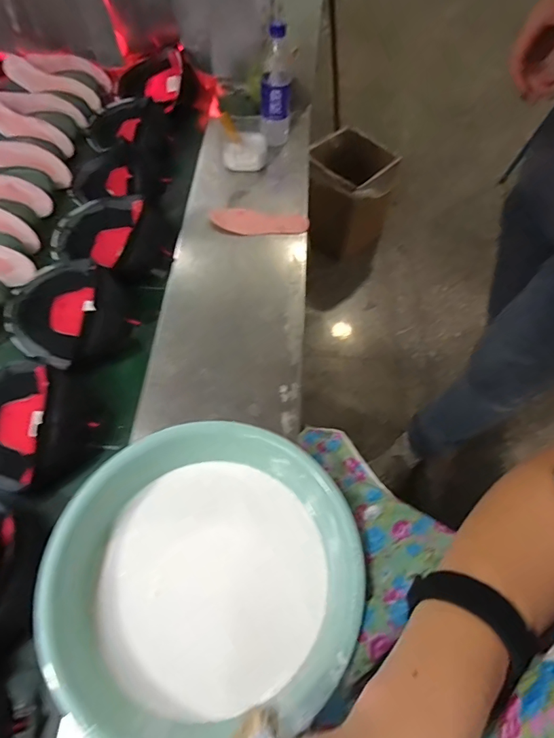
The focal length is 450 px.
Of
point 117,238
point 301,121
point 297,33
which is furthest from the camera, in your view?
point 301,121

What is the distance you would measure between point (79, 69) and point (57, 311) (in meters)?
0.711

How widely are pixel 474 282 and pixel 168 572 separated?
5.266 feet

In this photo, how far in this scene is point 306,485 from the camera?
1.655ft

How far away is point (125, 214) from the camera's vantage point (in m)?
0.832

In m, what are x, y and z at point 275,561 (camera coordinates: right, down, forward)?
(-0.002, 0.229, 0.529)

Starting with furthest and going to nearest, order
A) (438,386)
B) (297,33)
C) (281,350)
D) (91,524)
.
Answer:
1. (438,386)
2. (297,33)
3. (281,350)
4. (91,524)

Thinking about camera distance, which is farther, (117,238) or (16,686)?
(117,238)

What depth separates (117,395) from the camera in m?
0.696

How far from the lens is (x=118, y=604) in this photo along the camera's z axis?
45.9 centimetres

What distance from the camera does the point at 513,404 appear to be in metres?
0.945

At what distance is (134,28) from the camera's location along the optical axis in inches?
39.44

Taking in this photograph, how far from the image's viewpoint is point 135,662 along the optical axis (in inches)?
17.40

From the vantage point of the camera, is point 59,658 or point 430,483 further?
point 430,483

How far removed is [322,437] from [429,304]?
1234 millimetres

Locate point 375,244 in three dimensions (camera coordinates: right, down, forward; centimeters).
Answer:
(39.9, -50.6, 181.6)

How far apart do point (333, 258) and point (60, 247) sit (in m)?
1.156

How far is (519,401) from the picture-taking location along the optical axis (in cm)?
93.0

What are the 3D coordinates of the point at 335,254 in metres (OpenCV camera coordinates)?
(0.233, -0.454, 1.774)

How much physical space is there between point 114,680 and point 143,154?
831mm

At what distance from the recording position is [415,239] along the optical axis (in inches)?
71.06

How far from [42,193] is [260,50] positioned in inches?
22.84

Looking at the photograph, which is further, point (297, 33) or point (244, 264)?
point (297, 33)
